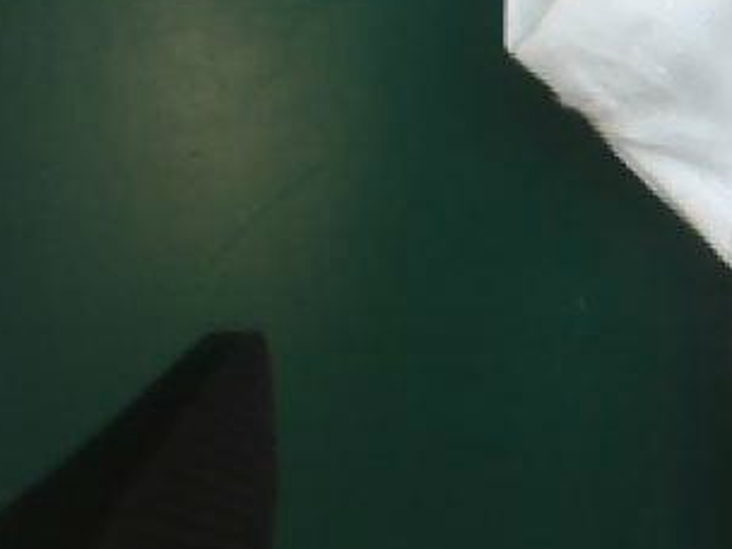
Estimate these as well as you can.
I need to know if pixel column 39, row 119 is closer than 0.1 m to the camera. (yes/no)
no
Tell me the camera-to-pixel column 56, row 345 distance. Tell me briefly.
Around 0.269 m.
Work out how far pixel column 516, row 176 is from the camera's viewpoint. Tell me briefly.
Estimated at 0.230 m.
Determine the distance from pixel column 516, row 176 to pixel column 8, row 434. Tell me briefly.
I'd say 0.127 m.
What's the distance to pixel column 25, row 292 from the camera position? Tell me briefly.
Close to 0.267 m.
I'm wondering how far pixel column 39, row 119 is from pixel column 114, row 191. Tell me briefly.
Roughly 0.021 m.
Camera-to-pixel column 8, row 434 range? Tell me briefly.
0.278 m or so.
